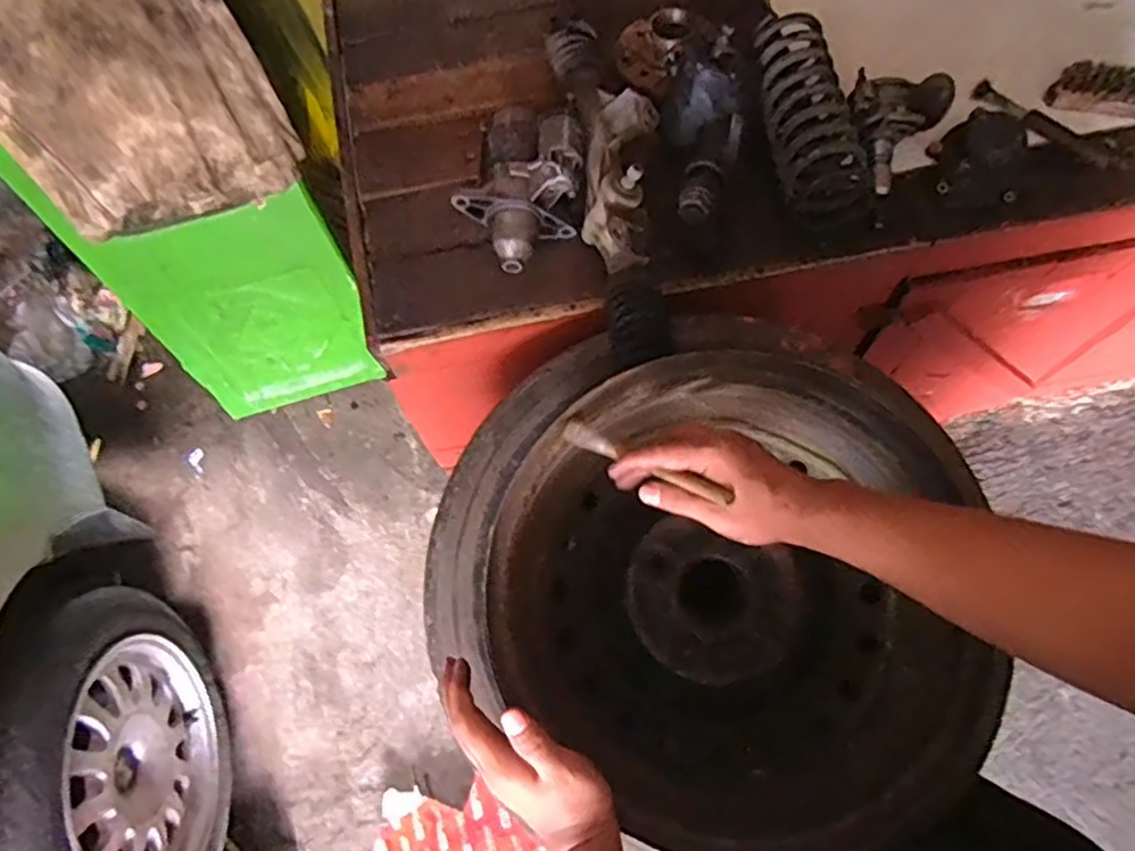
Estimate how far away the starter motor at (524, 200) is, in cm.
81.6
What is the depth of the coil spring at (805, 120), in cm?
83.1
